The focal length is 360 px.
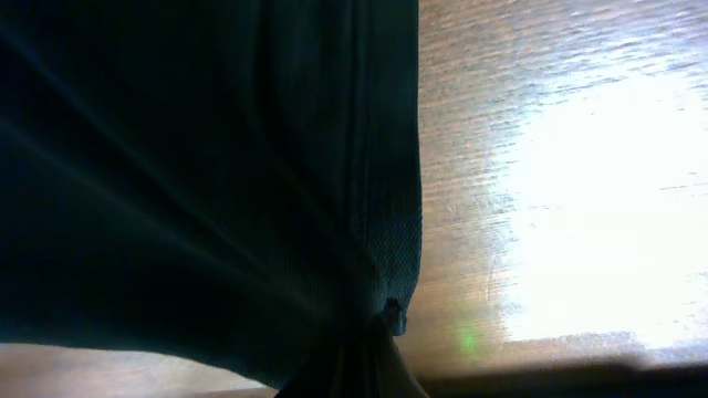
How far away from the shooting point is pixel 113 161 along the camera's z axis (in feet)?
0.507

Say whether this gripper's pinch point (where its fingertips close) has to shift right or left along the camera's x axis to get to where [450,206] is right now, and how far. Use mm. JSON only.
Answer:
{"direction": "right", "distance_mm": 44}

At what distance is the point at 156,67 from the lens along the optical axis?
13.1 centimetres

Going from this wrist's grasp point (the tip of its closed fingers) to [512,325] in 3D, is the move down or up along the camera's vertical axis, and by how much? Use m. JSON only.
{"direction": "down", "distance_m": 0.033}

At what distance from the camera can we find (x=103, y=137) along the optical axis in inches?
5.86

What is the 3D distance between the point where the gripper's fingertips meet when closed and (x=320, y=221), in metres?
0.068

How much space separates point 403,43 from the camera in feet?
0.412

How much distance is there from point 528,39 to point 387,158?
65 millimetres

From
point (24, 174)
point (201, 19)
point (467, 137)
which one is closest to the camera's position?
point (201, 19)

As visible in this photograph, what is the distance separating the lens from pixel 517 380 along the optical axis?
0.686 feet

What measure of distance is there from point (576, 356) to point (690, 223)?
0.298 ft

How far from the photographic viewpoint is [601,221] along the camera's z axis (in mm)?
154

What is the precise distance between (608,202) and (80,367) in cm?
32.8

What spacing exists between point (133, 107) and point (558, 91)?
0.162 meters

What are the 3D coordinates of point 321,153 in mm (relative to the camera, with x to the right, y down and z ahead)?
(-12, -18, 145)

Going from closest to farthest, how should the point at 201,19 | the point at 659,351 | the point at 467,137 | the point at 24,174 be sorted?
the point at 201,19
the point at 467,137
the point at 24,174
the point at 659,351

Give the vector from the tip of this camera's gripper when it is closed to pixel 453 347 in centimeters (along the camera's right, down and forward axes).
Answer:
(5.8, 4.9, 10.6)

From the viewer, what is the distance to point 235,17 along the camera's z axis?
120 millimetres

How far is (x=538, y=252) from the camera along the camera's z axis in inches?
6.47

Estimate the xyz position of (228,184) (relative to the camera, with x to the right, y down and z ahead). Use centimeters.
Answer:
(-5.3, -0.6, 15.6)

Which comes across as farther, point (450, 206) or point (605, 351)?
point (605, 351)

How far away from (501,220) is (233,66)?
0.415 ft

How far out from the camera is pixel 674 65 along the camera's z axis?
0.123 metres

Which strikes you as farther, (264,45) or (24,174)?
(24,174)

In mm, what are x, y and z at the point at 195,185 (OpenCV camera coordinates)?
(-68, -5, 156)

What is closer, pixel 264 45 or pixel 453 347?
pixel 264 45

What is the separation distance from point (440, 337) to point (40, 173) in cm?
21.4
